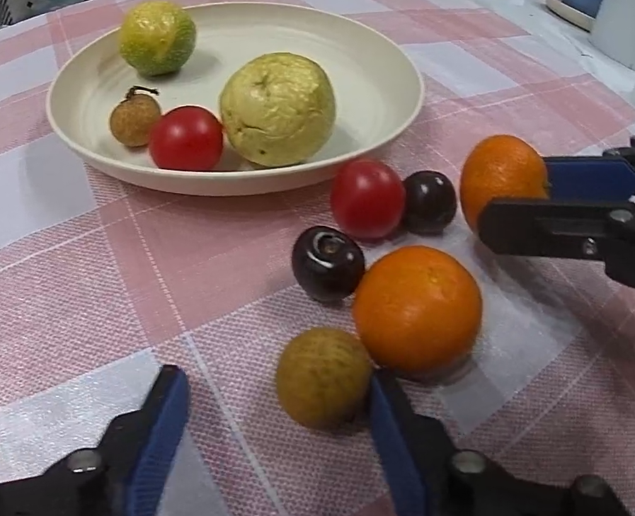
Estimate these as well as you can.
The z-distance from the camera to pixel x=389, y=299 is 12.6 centimeters.
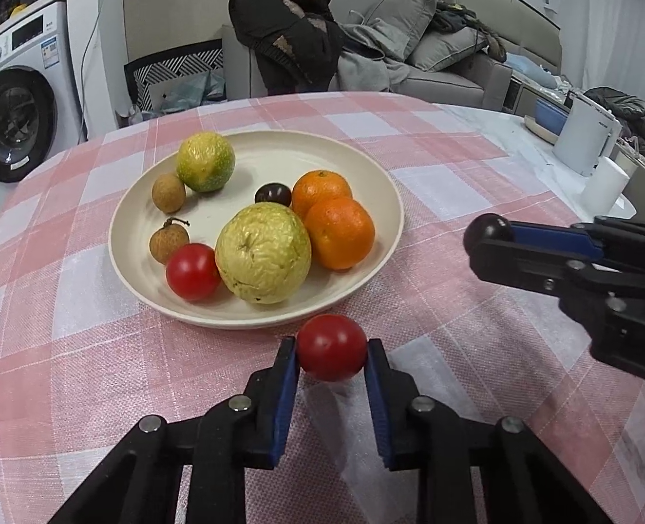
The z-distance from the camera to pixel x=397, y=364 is 14.6 centimeters.
